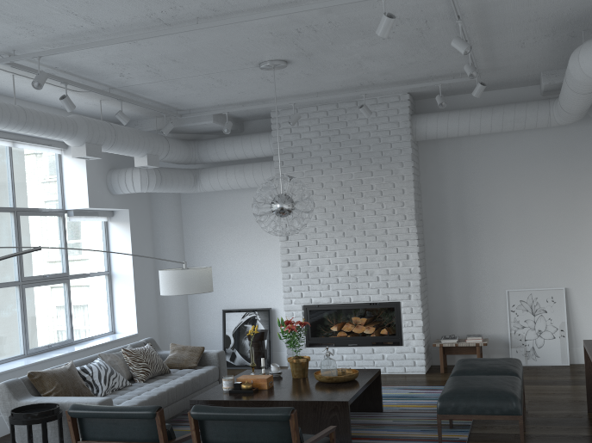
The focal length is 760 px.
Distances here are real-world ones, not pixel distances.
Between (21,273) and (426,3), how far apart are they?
4.92 meters

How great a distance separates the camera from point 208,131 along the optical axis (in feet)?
31.8

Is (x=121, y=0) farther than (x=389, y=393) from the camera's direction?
No

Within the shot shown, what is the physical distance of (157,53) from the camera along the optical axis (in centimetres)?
621

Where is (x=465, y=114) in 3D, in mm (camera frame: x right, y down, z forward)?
(1902, -1197, 8787)

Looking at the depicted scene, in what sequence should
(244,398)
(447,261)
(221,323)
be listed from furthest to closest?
(221,323) > (447,261) > (244,398)

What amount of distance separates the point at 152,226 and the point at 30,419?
5.01 metres

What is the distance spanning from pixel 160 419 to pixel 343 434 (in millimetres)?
1737

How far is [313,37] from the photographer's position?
6110 mm

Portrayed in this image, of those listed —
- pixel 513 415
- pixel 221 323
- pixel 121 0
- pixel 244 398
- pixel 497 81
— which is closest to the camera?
pixel 121 0

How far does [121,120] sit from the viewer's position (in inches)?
296

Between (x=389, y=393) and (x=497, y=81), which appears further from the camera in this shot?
(x=497, y=81)

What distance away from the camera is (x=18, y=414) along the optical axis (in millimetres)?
5276

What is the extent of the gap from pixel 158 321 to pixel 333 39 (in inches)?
204

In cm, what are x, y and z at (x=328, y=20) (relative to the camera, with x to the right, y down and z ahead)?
(23, -147, 566)

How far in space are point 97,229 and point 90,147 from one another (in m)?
37.1

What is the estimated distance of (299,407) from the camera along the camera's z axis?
19.1 ft

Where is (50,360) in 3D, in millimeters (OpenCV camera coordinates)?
(-2526, 1435, 7680)

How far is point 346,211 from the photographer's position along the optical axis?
9050mm

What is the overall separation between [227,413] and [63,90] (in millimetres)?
4221

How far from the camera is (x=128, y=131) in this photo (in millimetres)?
8162

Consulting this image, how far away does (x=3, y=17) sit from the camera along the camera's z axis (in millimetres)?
4962

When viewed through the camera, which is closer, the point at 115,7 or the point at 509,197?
the point at 115,7
